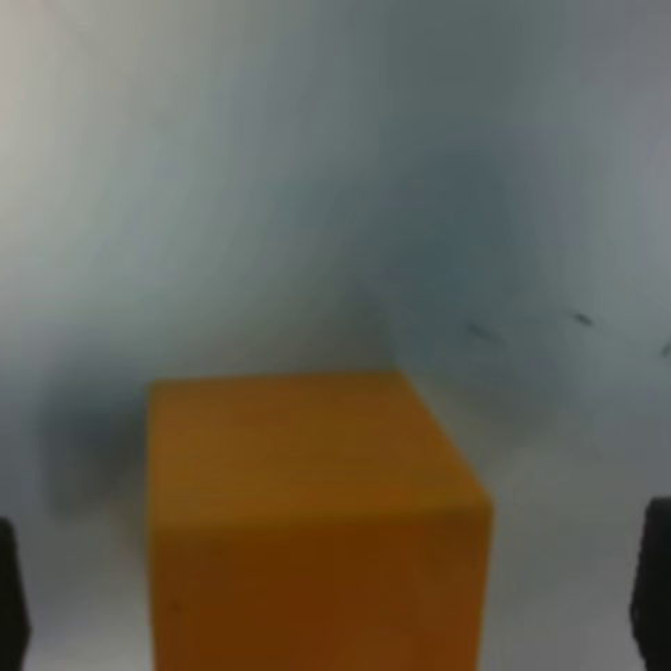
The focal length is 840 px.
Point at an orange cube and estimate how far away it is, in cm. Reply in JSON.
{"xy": [316, 519], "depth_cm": 9.3}
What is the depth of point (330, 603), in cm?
9.6
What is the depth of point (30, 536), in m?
0.13
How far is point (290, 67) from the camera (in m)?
0.12
